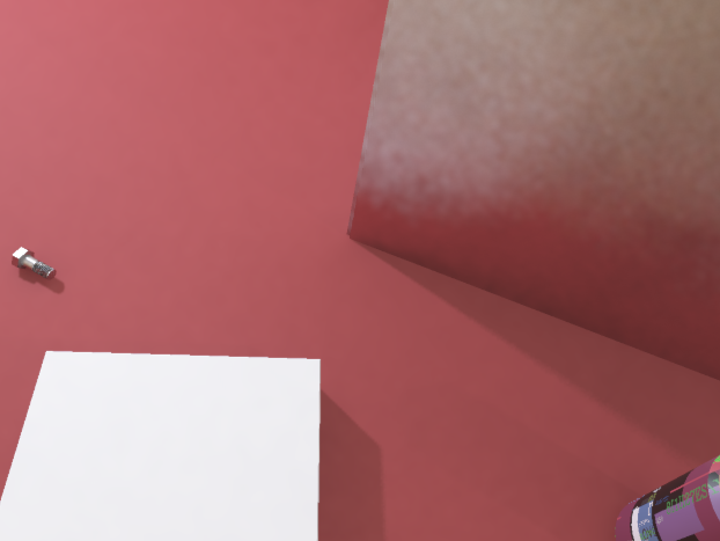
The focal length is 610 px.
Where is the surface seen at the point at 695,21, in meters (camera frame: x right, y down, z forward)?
(0.181, -0.134, 0.319)

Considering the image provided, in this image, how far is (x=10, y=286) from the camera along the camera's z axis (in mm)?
501

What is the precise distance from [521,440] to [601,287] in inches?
5.59

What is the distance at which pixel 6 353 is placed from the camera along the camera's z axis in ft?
1.541

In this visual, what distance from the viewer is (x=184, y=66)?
0.680 metres

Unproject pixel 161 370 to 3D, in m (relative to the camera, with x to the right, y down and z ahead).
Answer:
(-0.137, 0.069, 0.429)

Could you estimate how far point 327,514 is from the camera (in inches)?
17.03

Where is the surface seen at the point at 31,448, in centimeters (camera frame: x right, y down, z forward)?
(-20.4, 11.1, 39.0)

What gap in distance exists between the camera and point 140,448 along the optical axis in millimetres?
398

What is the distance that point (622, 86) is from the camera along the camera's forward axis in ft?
1.186

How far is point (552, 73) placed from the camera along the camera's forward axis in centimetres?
37.2

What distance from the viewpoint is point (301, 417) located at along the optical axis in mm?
422

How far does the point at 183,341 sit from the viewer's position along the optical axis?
0.493 meters

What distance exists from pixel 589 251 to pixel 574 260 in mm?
16
